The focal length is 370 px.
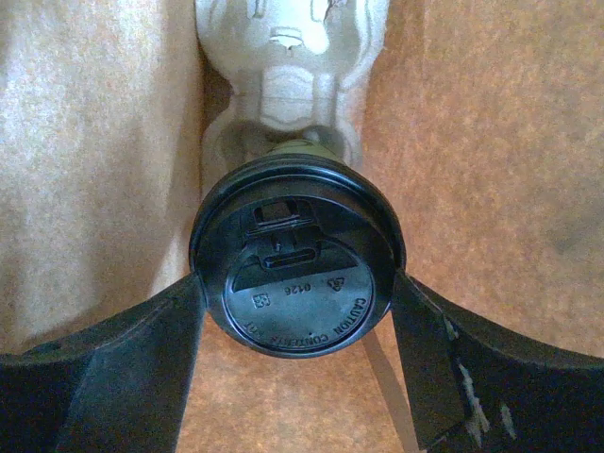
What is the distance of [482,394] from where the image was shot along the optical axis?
72 millimetres

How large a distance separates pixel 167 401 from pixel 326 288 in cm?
6.2

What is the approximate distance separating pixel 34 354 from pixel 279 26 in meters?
0.175

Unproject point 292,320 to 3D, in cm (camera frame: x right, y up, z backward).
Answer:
(-0.4, -3.4, -13.9)

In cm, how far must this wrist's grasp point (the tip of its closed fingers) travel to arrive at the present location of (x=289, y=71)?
10.8

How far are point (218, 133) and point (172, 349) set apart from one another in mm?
124

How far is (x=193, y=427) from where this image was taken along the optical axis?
189 mm

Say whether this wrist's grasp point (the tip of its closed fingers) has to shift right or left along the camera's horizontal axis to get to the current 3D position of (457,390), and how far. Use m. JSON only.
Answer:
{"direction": "right", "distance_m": 0.037}

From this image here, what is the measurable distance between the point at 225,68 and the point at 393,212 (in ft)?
0.389

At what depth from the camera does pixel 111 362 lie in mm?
73

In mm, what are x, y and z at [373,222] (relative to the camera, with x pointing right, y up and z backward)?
(24, 3, -128)

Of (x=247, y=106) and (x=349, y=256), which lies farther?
(x=247, y=106)

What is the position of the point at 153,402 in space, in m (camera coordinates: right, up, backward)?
(-0.038, -0.044, -0.094)

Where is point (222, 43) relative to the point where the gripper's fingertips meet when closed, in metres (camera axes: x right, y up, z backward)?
(-0.039, 0.113, -0.037)

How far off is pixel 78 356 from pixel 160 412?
0.146ft

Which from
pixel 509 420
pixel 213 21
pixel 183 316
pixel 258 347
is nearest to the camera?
pixel 509 420

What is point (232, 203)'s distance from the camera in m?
0.127

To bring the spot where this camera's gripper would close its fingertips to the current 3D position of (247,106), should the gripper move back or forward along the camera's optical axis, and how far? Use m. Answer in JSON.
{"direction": "forward", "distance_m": 0.042}

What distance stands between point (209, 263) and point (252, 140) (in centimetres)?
9.4

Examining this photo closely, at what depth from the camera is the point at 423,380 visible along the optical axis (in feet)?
0.351

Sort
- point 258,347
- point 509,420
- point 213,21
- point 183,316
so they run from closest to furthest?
point 509,420 < point 183,316 < point 258,347 < point 213,21

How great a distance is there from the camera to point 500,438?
0.068 meters

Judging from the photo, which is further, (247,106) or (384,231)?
(247,106)

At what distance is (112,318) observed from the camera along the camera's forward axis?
94 mm

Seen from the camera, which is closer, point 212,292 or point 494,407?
point 494,407

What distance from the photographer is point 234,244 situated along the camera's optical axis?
12.8 cm

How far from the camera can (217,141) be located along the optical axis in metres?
0.198
